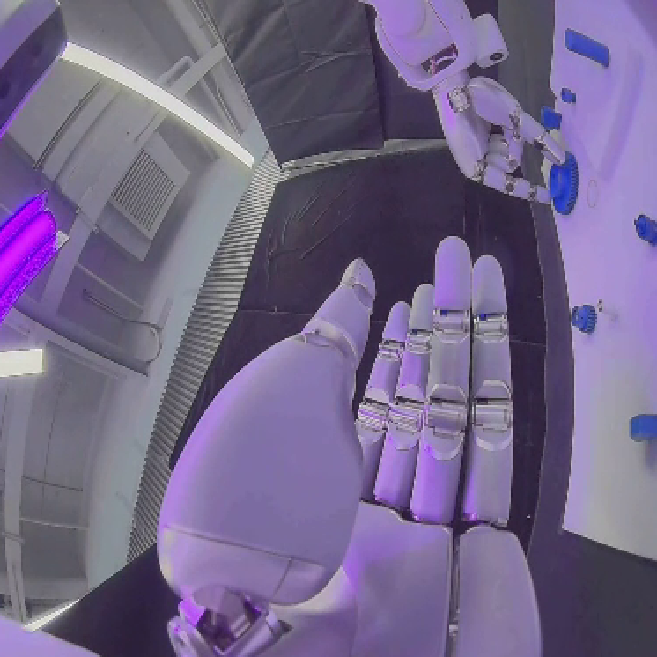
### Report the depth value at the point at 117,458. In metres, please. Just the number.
1.32

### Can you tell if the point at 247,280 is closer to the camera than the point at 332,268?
no

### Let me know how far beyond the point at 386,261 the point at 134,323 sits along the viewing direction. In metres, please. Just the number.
0.84

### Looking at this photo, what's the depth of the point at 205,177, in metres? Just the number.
2.12

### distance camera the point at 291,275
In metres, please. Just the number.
1.09

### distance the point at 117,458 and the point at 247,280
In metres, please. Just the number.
1.59

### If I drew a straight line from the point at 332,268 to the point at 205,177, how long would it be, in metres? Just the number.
2.01

